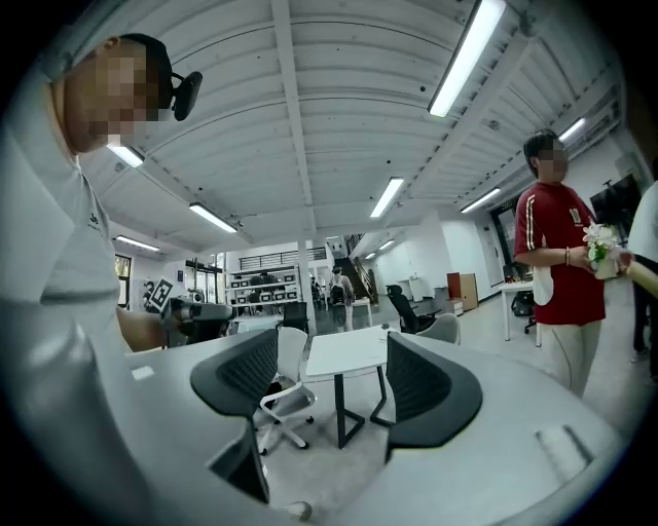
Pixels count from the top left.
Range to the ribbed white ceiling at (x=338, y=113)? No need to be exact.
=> 1.3 m
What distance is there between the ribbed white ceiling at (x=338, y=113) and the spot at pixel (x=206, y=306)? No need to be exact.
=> 2.0 m
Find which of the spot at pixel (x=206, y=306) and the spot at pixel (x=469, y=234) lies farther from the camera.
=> The spot at pixel (x=469, y=234)
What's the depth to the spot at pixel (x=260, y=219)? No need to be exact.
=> 3.4 m
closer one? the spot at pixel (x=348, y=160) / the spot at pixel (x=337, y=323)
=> The spot at pixel (x=348, y=160)
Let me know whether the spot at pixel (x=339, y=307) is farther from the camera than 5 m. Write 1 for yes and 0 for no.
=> 0
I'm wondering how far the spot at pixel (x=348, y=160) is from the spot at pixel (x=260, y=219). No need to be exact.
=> 2.3 m
